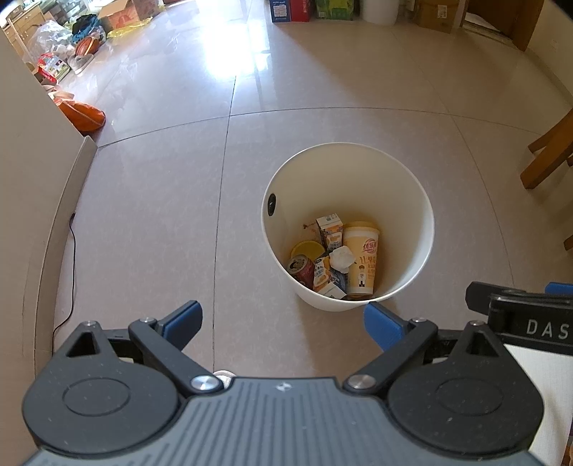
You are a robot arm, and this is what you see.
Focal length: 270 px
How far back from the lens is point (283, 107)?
Point (283, 107) sits about 705 mm away.
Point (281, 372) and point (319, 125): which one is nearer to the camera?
Point (281, 372) is nearer the lens.
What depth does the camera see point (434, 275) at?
The depth is 505 mm.
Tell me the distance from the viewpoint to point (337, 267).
Maybe 456 mm.
